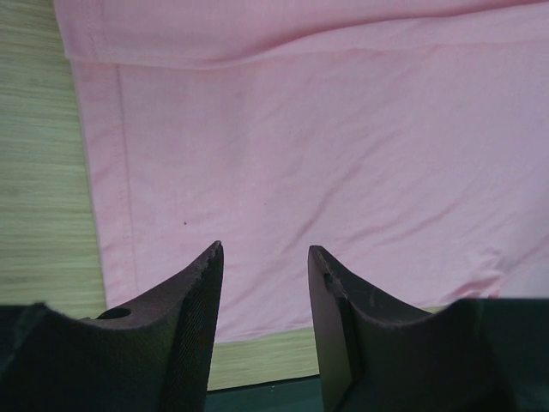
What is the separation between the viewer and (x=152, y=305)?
0.080 m

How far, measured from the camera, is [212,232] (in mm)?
262

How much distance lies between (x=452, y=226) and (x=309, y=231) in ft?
0.512

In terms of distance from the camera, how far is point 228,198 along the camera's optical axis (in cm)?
25.3

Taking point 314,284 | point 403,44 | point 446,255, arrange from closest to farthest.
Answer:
point 314,284 → point 403,44 → point 446,255

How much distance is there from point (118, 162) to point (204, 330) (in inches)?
6.22

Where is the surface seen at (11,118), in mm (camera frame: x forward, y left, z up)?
(191, 152, 51)

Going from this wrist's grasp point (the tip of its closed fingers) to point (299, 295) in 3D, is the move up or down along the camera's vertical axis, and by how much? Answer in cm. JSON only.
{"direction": "down", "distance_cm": 6.5}

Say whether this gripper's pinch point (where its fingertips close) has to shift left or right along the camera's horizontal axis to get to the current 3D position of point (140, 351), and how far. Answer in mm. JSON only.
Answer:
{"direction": "left", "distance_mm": 17}

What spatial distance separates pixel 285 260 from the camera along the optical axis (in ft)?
0.970

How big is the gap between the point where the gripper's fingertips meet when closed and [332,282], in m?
0.056

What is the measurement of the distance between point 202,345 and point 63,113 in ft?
0.569

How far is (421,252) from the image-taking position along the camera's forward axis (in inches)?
13.42

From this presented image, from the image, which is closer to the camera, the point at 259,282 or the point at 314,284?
the point at 314,284

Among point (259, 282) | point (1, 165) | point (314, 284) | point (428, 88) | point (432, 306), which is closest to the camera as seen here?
point (314, 284)

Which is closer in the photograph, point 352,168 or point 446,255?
point 352,168

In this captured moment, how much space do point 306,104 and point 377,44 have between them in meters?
0.063

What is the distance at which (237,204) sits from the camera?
257mm

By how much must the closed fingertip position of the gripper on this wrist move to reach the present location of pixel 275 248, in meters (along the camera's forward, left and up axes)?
(0.138, -0.004, -0.016)

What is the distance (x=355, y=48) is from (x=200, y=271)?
0.193 meters

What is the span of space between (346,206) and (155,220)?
0.154 meters

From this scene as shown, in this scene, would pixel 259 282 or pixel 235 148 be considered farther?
pixel 259 282

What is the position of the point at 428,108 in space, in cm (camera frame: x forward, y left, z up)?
(26.5, -12.1, 7.9)

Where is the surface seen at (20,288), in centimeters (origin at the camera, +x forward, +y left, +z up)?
(24.0, 18.4, -5.8)

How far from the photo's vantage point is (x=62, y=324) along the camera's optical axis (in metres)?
0.038

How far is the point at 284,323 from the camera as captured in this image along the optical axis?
333 mm

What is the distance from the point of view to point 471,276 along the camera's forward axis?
1.259ft
